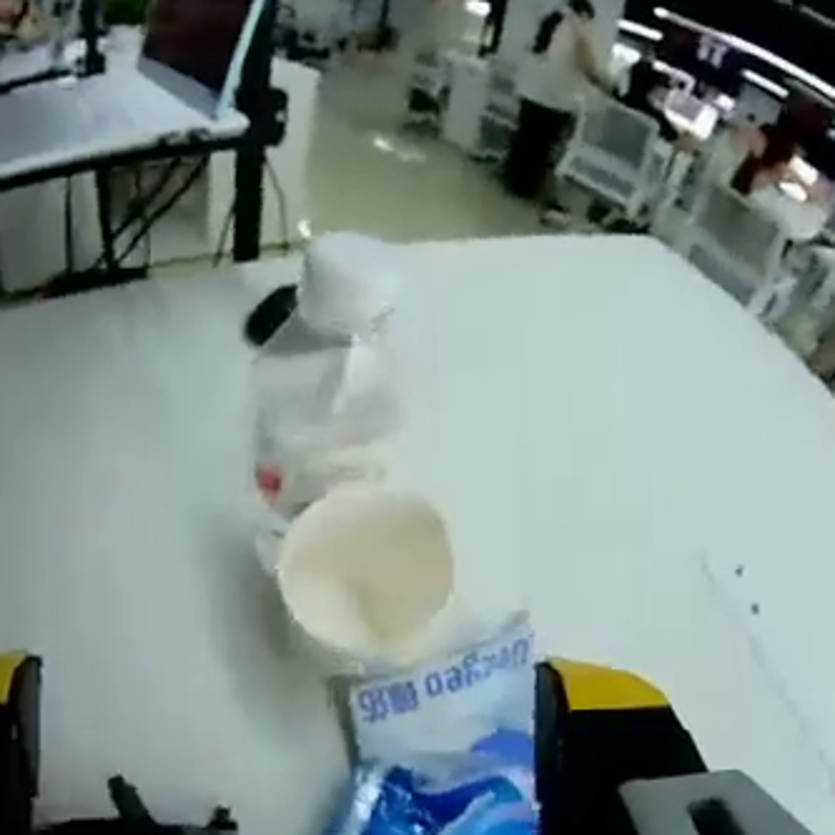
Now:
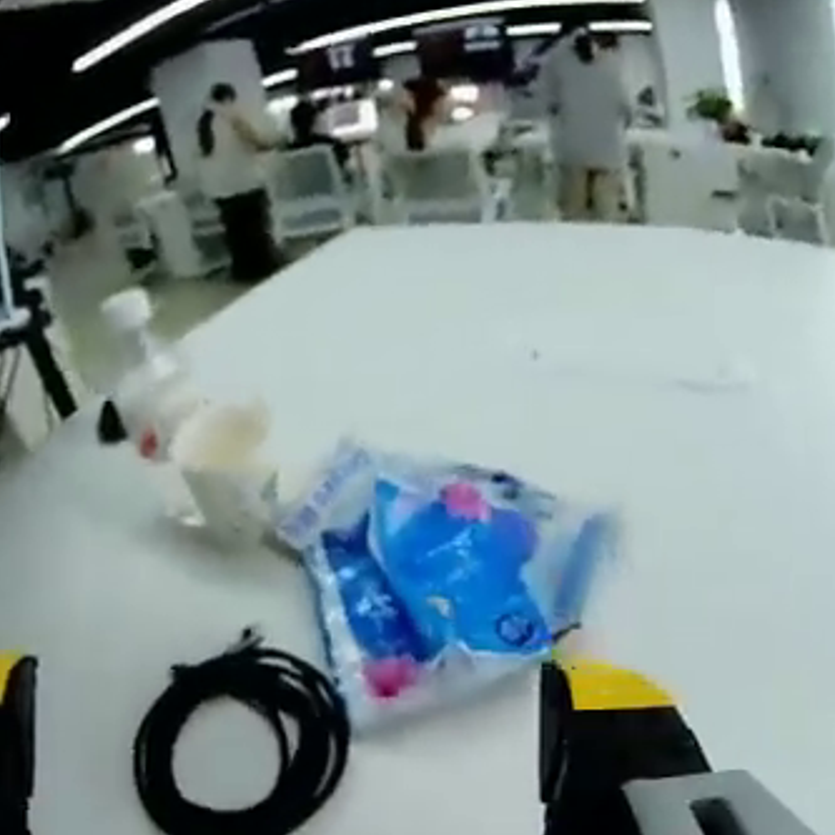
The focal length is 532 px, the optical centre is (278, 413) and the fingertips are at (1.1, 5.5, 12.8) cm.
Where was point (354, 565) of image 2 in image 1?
[401, 829]
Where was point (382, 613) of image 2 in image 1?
out of view
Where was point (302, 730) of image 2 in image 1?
out of view
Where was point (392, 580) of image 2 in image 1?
out of view
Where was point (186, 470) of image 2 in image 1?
[292, 564]
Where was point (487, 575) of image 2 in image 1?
out of view
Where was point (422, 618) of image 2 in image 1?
out of view
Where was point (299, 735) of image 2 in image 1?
out of view
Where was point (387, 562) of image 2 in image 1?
out of view
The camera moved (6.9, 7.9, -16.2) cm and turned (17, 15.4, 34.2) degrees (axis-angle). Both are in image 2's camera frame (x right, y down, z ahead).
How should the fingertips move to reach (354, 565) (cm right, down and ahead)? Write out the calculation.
In image 1: (401, 829)
Lens distortion: too large to triangulate
Depth ≈ 29.6 cm
Right of the camera ≈ 4.4 cm
Down from the camera ≈ 8.8 cm
Offset = (right, down, depth) - fingertips = (4.4, 8.8, 29.6) - (1.1, 5.5, 12.8) = (3.3, 3.3, 16.8) cm
Between the fingers? no
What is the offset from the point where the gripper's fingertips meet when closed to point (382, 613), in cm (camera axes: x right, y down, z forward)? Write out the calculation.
In image 1: out of view, so can't triangulate
Depth ≈ 26.2 cm
Right of the camera ≈ 5.4 cm
Down from the camera ≈ 10.5 cm
Offset = (right, down, depth) - fingertips = (5.4, 10.5, 26.2) - (1.1, 5.5, 12.8) = (4.3, 5.0, 13.4) cm
Between the fingers? no
